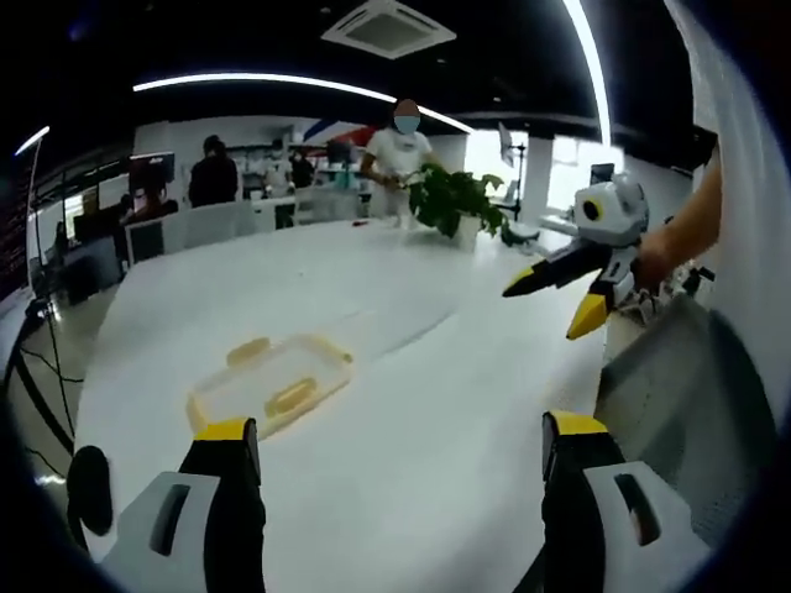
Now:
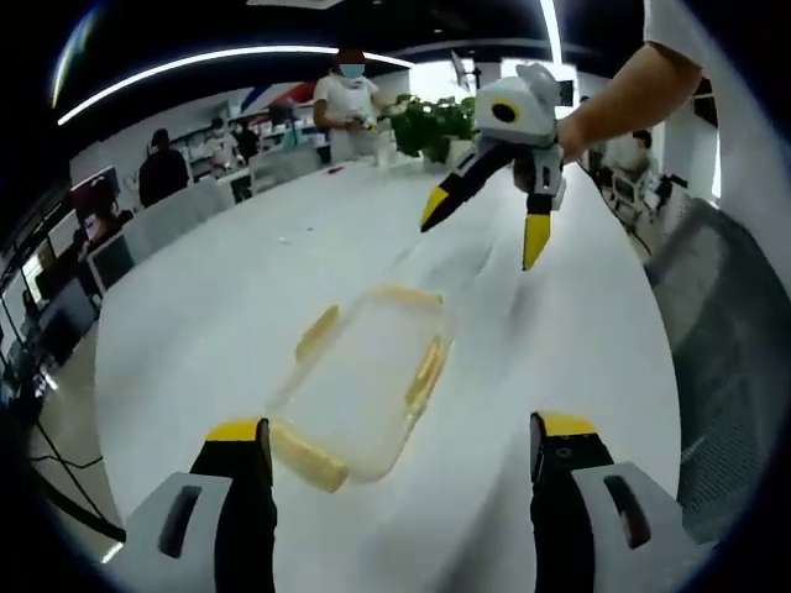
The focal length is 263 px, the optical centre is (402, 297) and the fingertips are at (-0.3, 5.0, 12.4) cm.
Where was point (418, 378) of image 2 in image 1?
[276, 401]
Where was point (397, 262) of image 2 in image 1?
[345, 318]
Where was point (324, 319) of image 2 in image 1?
[253, 344]
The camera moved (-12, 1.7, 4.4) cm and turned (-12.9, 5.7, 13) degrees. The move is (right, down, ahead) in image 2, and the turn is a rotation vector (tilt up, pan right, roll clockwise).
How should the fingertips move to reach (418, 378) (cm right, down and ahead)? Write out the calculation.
Match in image 1: (276, 401)
Lens distortion: too large to triangulate
Depth ≈ 16.1 cm
Right of the camera ≈ 1.0 cm
Down from the camera ≈ 5.2 cm
Offset = (right, down, depth) - fingertips = (1.0, 5.2, 16.1) - (-0.3, 5.0, 12.4) = (1.3, 0.2, 3.7) cm
Is that point where the fingertips would close? no
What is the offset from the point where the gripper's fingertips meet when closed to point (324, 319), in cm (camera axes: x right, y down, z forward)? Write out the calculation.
Match in image 1: (253, 344)
Lens distortion: too large to triangulate
Depth ≈ 21.2 cm
Right of the camera ≈ -6.5 cm
Down from the camera ≈ 1.8 cm
Offset = (right, down, depth) - fingertips = (-6.5, 1.8, 21.2) - (-0.3, 5.0, 12.4) = (-6.2, -3.2, 8.8) cm
Is that point where the fingertips would close? no
